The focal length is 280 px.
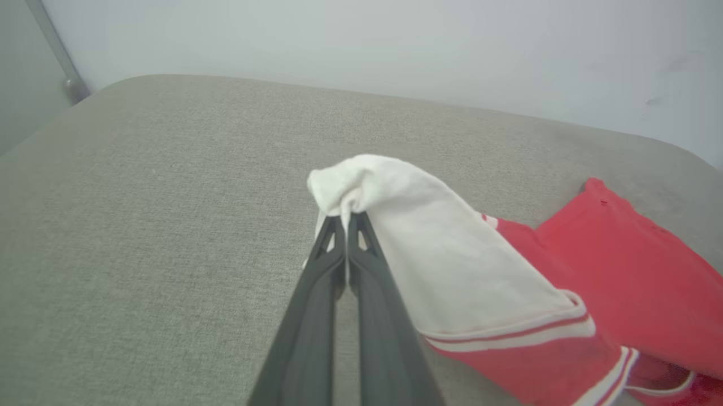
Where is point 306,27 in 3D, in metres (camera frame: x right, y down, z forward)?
(-0.105, -0.337, 0.551)

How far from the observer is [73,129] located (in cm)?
30.9

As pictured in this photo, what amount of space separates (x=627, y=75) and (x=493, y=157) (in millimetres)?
571

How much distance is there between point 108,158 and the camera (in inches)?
10.79

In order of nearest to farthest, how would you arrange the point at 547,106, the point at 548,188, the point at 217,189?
1. the point at 217,189
2. the point at 548,188
3. the point at 547,106

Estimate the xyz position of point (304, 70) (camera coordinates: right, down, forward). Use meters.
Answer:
(-0.121, -0.276, 0.608)

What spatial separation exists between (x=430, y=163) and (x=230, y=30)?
51.4 cm

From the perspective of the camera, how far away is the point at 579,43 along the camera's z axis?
22.24 inches

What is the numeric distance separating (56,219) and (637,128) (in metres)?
1.125

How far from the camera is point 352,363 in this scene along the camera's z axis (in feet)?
0.589

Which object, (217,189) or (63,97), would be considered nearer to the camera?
(217,189)

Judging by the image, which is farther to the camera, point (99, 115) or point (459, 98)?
point (459, 98)

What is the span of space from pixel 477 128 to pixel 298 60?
1.335 ft

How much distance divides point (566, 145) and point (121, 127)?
0.600 m

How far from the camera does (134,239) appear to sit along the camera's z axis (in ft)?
0.703

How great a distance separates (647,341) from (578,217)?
126 millimetres

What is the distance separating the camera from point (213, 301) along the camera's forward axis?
192mm

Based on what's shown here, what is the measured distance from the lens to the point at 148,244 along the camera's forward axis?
21.3 centimetres

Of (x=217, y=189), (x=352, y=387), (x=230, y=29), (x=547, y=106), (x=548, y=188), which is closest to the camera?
(x=352, y=387)

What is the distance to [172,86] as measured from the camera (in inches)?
16.09

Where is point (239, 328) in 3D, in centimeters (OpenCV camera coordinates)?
(-8.1, 9.0, 18.4)

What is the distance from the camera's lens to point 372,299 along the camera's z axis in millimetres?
67

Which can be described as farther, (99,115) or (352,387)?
(99,115)
